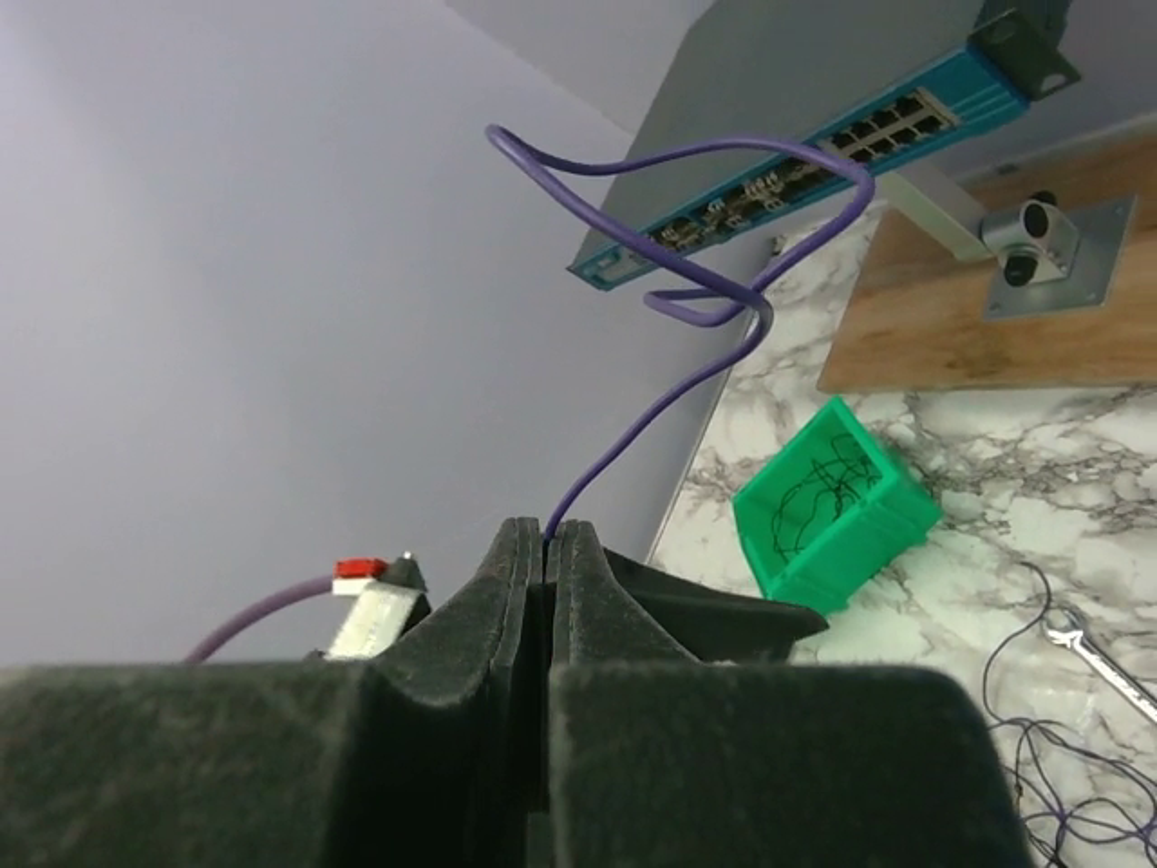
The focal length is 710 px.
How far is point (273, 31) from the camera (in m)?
0.75
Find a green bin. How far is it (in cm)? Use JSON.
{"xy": [821, 547], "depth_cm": 56.2}
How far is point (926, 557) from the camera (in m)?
0.57
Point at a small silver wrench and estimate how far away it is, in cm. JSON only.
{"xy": [1067, 628], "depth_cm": 45.8}
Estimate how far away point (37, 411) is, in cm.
67.8
